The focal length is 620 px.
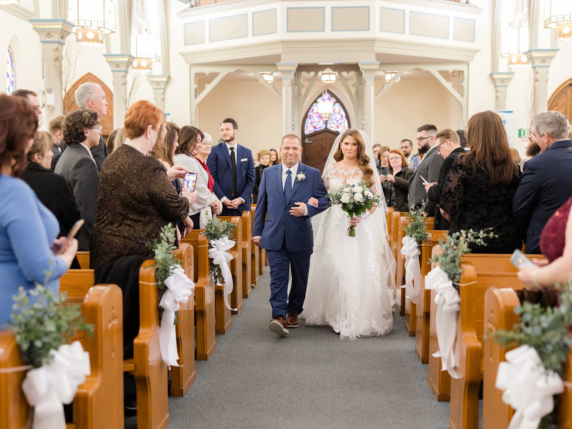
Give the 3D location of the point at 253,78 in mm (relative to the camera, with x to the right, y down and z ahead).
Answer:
(-1034, -4325, 19828)

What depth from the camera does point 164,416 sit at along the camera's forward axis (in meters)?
3.95

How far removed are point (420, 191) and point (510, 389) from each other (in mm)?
5054

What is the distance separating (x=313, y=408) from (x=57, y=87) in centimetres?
698

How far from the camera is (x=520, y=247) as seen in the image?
447 cm

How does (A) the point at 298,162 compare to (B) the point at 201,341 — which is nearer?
(B) the point at 201,341

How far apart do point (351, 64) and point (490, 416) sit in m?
13.9

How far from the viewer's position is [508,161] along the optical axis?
4.27m

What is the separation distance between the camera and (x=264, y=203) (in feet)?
20.7

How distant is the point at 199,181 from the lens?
6.09 m

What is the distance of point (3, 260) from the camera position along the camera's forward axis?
7.65 feet

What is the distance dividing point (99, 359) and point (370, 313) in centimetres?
373

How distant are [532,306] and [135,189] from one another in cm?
236

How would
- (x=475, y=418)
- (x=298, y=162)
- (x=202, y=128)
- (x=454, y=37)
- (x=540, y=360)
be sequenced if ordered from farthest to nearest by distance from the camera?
(x=202, y=128) > (x=454, y=37) > (x=298, y=162) > (x=475, y=418) > (x=540, y=360)

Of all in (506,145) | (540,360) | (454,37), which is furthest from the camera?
(454,37)

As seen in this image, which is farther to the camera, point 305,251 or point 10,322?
point 305,251

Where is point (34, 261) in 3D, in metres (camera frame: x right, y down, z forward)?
(-0.92, 0.17, 2.28)

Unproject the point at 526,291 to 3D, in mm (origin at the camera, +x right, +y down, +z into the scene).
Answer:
(1123, 359, 2914)

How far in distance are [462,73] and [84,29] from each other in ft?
32.4

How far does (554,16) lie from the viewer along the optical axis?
1037 cm

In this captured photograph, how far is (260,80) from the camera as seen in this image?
16.1 m

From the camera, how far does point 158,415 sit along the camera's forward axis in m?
3.79

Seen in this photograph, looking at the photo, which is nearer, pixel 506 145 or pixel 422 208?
pixel 506 145
